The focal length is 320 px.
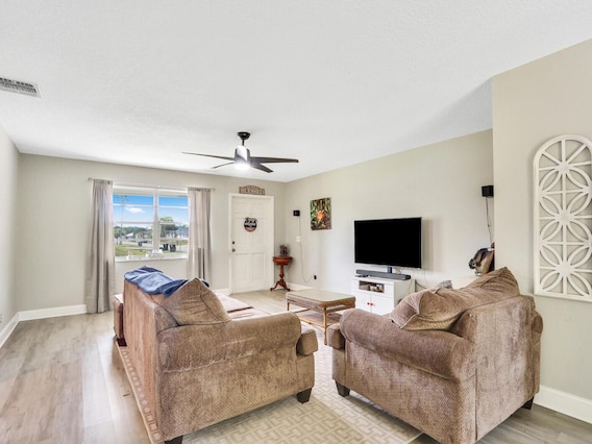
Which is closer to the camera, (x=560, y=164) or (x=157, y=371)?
(x=157, y=371)

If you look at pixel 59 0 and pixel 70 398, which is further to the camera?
pixel 70 398

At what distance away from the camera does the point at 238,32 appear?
1968 mm

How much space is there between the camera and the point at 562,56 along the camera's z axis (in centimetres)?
213

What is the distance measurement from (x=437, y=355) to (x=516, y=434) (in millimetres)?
928

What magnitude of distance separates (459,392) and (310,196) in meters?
5.25

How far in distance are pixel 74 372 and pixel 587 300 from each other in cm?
413

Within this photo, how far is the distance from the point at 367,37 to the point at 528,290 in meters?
2.11

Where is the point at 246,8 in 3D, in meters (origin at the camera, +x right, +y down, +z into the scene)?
(-0.27, -1.17, 1.75)

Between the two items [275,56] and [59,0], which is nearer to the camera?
[59,0]

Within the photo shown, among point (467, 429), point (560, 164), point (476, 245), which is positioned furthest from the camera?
point (476, 245)

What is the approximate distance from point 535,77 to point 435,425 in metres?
2.46

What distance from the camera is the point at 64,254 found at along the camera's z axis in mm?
5088

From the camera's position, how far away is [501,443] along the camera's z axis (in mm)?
1813

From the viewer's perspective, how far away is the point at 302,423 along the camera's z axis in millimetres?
2086

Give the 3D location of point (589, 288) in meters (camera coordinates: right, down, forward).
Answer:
(1.93, 0.43, 2.01)

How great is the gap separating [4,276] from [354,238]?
4777 millimetres

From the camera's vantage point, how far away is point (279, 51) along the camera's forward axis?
216 cm

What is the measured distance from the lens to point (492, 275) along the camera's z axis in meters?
2.21

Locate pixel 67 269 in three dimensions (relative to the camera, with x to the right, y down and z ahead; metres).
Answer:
(-3.58, 0.74, 5.10)

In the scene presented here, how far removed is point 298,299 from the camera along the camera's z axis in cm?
409

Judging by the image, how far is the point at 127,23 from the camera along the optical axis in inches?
74.6

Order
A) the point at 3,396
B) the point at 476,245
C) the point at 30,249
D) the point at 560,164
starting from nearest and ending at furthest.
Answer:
1. the point at 560,164
2. the point at 3,396
3. the point at 476,245
4. the point at 30,249
